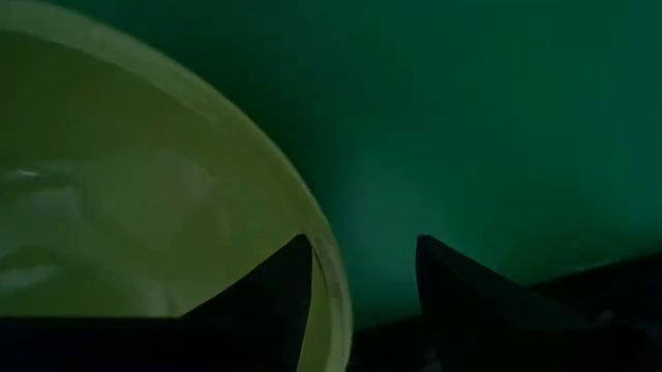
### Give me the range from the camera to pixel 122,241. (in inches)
6.7 in

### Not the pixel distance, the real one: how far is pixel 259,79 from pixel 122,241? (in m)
0.108 m

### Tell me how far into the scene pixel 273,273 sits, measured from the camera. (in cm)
7.5 cm

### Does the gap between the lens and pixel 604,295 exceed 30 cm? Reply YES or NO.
NO

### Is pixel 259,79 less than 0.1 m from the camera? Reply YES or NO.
NO

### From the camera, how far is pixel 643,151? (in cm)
15.5 cm

